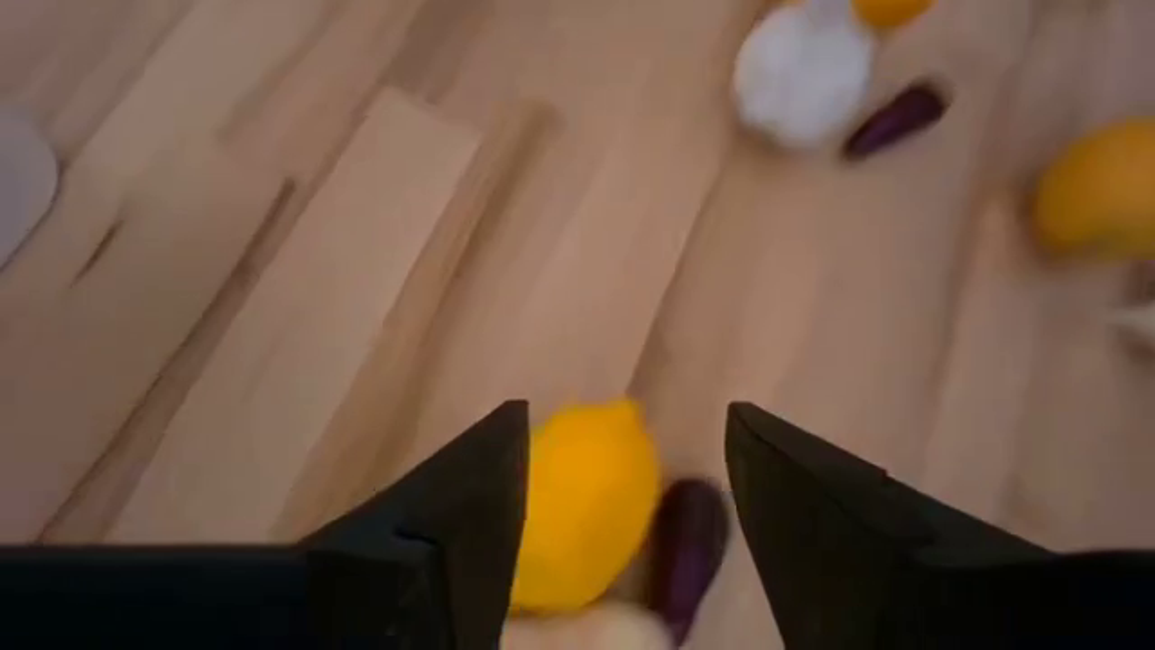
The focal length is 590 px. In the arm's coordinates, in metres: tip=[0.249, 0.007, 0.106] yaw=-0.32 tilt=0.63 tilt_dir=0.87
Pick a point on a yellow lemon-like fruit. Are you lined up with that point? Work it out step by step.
Yellow lemon-like fruit: at (596, 477)
Spot straight below the gripper: (556, 446)
Gap right in the image ≈ 0.011 m
Gap up in the image ≈ -0.009 m
Image right, in the arm's axes = (cos(yaw), sin(yaw)) = (cos(-0.32), sin(-0.32)) = (0.949, -0.315)
Image up, in the arm's axes = (-sin(yaw), cos(yaw)) = (0.315, 0.949)
Move = gap right × image right + gap up × image up = 0.011 × (0.949, -0.315) + (-0.009) × (0.315, 0.949) = (0.008, -0.012) m
Goal = tip + move = (0.249, 0.007) + (0.008, -0.012) = (0.257, -0.005) m
Length of the move = √(0.008² + (-0.012)²) = 0.014 m
Lined up (within 0.02 m)? 0.014 < 0.02, so yes
